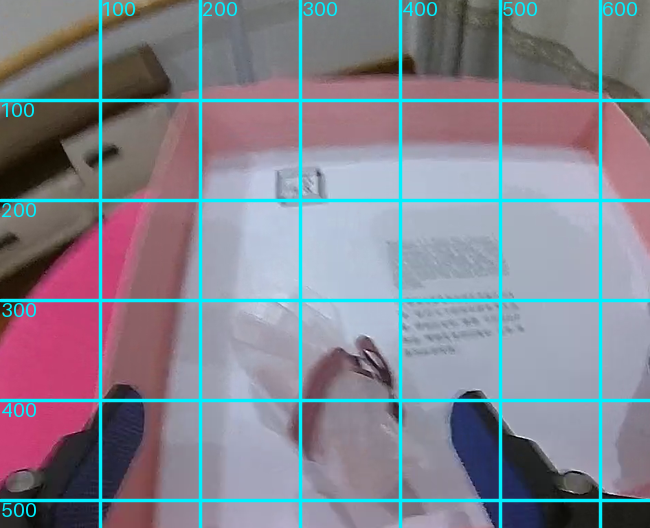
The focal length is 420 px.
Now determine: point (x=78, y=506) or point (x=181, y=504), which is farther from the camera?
Looks like point (x=181, y=504).
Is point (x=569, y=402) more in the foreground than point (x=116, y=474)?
Nope.
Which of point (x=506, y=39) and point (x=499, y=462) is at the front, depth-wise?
Point (x=499, y=462).
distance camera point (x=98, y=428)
3.2 inches.
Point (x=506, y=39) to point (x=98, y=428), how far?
Just about 46.4 inches.
